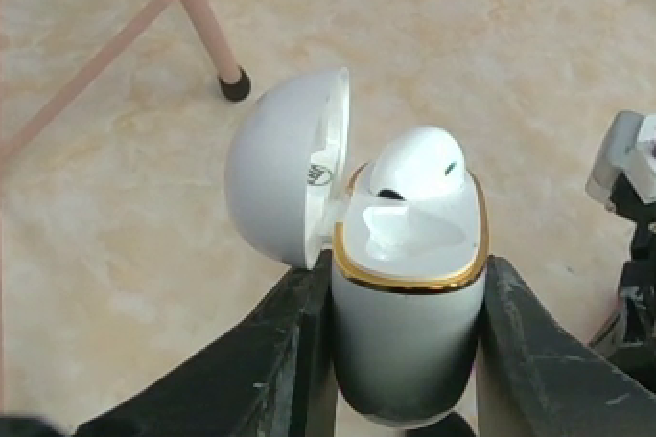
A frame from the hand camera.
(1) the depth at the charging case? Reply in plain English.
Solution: The camera sees the charging case at a depth of 4.5 inches.
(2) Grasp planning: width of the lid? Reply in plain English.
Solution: Width-wise, the lid comes in at 0.6 inches.
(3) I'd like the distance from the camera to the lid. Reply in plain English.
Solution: Measured from the camera, the lid is 4.7 inches away.
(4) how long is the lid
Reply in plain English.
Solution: Based on the photo, the length of the lid is estimated at 1.1 inches.
